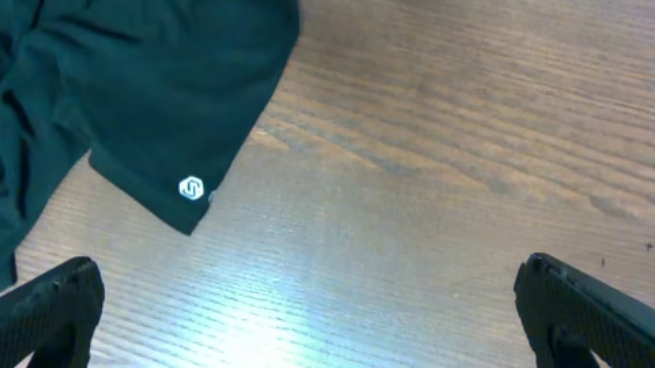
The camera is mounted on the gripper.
- Would the gripper have to move left or right to meet the small white logo at pixel (x=191, y=186)?
- Easy: left.
- By how much should the gripper move forward to bring its tips level with the small white logo at pixel (x=191, y=186)?
- 0.214 m in the pointing direction.
